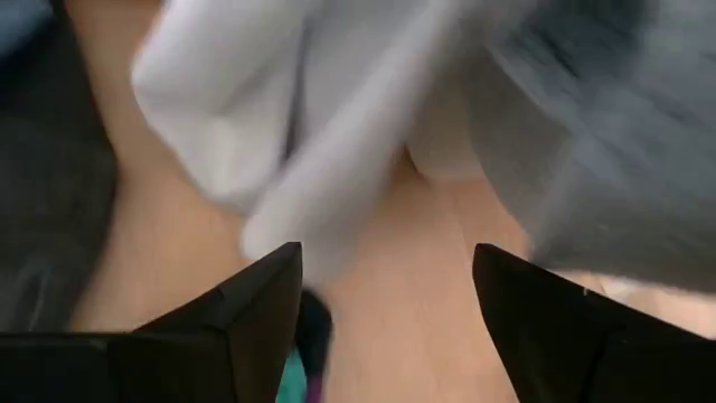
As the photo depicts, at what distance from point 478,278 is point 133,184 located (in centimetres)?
18.0

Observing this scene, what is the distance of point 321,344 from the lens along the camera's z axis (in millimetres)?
194

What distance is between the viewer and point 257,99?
0.594 ft

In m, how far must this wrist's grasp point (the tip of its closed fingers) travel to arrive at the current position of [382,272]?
0.11

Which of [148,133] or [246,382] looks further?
[148,133]

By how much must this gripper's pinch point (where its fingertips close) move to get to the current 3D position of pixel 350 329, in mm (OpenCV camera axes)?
(-13, 57, 102)

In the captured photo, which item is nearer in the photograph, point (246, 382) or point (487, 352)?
point (246, 382)

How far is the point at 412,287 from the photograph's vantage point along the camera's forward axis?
224mm

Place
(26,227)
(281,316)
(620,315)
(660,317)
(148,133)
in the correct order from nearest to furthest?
(620,315) → (281,316) → (26,227) → (148,133) → (660,317)

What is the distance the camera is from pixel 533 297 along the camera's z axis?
0.253ft

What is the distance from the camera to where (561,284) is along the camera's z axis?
74 mm

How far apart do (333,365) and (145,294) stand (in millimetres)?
109

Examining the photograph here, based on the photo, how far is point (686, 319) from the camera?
0.903 feet

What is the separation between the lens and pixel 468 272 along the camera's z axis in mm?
235

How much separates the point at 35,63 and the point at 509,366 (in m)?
0.23

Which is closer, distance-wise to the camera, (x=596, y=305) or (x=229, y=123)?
(x=596, y=305)

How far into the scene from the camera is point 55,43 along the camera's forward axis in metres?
0.17

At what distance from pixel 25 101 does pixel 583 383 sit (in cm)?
22.7

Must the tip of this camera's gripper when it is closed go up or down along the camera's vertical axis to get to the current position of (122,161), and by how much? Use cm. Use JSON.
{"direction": "up", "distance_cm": 3.9}

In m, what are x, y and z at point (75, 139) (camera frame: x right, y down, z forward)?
(-0.133, -0.029, 0.170)

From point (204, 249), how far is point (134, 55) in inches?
4.57

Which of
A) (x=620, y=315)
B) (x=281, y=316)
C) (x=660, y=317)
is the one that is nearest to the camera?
(x=620, y=315)

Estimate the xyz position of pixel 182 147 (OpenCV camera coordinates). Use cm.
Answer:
(-8.6, -2.7, 18.0)

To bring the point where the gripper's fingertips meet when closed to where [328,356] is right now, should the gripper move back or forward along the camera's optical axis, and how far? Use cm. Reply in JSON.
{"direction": "forward", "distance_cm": 9.6}

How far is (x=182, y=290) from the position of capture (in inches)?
7.55

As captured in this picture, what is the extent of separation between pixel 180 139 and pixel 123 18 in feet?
0.30

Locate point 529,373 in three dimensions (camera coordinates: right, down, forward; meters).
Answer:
(0.039, 0.038, 0.079)
